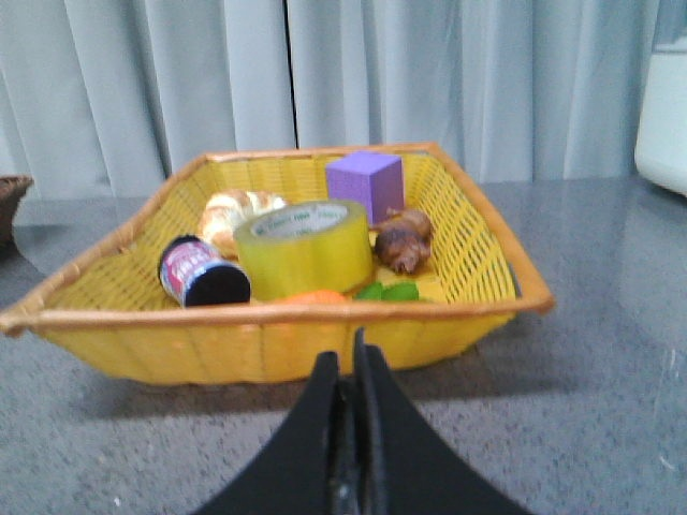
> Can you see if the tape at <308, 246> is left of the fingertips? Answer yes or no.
Yes
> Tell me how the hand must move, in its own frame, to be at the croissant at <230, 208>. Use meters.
0.111 to the left, 0.073 down, 0.385 forward
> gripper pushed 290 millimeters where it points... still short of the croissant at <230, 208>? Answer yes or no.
Yes
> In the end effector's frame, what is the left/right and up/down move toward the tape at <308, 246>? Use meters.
0.028 to the left, 0.066 down
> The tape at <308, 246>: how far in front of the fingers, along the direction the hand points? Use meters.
0.264
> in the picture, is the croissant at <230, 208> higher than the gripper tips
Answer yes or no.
Yes
